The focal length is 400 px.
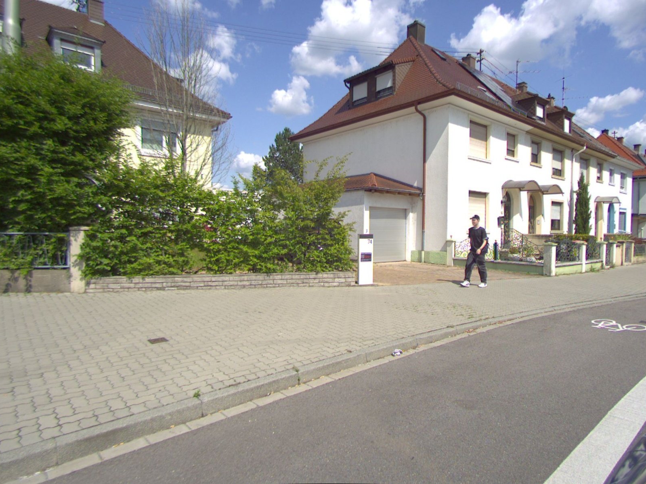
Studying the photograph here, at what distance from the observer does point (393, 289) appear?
8.97 metres

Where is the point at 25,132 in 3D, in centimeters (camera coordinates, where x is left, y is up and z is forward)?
(548, 193, 751)

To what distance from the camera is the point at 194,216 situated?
28.0 feet

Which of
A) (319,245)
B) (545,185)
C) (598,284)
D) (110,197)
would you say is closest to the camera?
(110,197)

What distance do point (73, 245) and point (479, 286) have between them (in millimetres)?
8900

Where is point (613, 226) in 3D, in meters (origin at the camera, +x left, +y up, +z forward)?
(-20.90, 1.07, 28.29)

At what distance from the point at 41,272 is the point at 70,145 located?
8.02 ft

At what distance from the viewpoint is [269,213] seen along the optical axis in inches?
350

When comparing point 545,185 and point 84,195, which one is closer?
point 84,195

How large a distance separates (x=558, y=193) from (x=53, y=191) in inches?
899

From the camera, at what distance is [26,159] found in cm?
739

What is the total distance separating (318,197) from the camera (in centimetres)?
926

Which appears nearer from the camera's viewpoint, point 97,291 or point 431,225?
point 97,291

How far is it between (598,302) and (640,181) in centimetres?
3602

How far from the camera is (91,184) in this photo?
809cm

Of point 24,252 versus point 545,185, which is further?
point 545,185

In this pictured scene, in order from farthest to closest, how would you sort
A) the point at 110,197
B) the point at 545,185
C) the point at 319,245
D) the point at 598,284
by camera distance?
the point at 545,185 > the point at 598,284 > the point at 319,245 > the point at 110,197

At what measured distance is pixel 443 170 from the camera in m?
15.4

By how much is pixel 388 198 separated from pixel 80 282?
10.9 m

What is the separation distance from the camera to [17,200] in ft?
25.8

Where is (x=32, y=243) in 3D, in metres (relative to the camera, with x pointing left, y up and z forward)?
(5.74, -0.03, 8.08)

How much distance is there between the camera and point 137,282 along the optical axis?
8.10 metres

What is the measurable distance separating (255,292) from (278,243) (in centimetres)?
132
